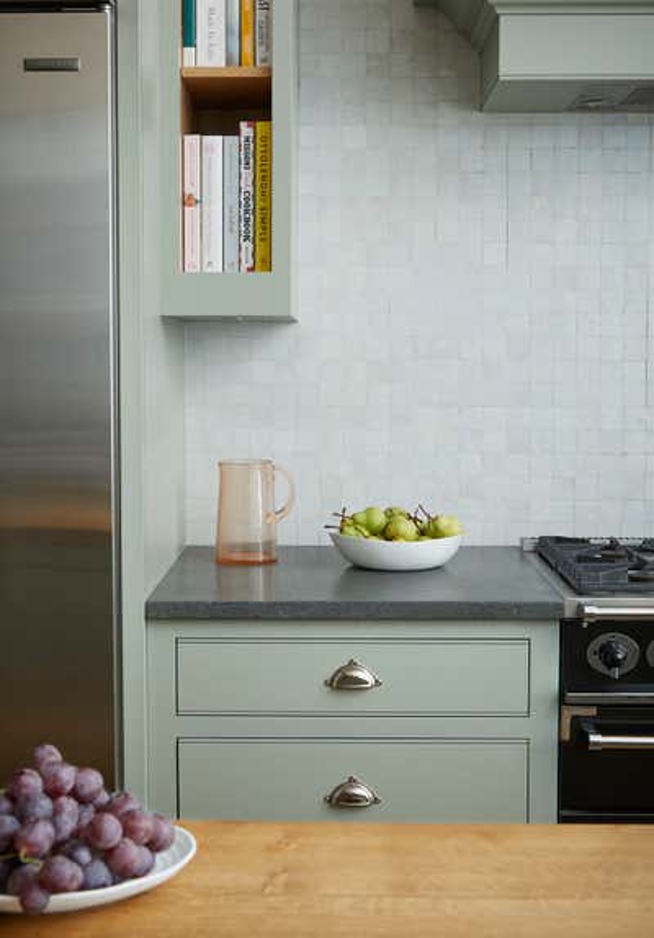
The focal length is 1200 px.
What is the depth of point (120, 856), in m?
1.120
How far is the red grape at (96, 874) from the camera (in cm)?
111.3
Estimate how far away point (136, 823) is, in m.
1.132
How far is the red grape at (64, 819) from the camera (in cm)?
109.3
